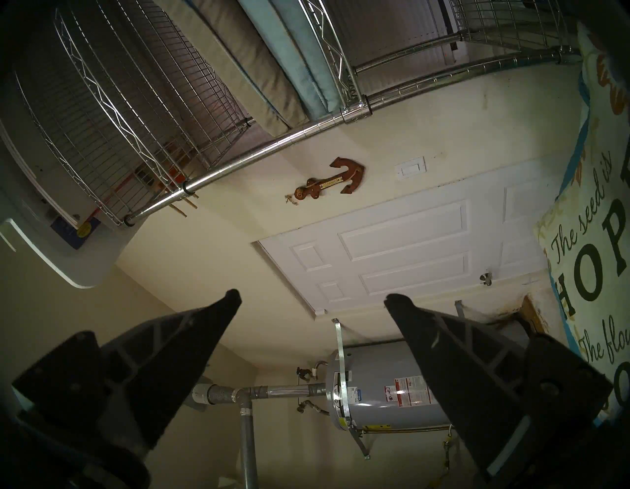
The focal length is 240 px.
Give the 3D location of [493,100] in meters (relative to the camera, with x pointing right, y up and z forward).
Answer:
(0.623, 0.490, 0.703)

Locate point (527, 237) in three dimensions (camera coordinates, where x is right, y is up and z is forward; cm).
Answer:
(113.6, 2.9, 111.2)

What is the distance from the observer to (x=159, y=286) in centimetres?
170.6

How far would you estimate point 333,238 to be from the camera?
1.252 metres

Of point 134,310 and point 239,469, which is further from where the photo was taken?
point 239,469

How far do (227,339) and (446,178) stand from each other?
2227 mm

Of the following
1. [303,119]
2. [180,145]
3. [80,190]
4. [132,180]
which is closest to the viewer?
[303,119]

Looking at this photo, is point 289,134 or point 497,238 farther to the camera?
point 497,238

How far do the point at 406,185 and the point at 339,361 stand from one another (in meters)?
1.341

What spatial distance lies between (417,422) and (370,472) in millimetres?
699

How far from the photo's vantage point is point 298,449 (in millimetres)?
1905

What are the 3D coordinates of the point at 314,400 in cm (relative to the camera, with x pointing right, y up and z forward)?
(1.3, -135.5, 194.7)

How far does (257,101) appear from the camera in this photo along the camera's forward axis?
40.0cm

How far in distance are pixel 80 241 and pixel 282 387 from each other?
1.909m

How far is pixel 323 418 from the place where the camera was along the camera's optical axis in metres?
2.027

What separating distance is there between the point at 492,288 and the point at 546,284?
15.43 inches

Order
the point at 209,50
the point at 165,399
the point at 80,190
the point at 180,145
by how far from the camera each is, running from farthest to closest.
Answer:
the point at 180,145, the point at 80,190, the point at 209,50, the point at 165,399

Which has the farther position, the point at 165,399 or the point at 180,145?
the point at 180,145

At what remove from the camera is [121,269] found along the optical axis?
1.613 meters

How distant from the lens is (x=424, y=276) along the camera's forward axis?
1.392 m

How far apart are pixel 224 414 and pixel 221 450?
0.339 meters

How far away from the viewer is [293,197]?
41.82 inches

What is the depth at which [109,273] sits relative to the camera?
1.519 m
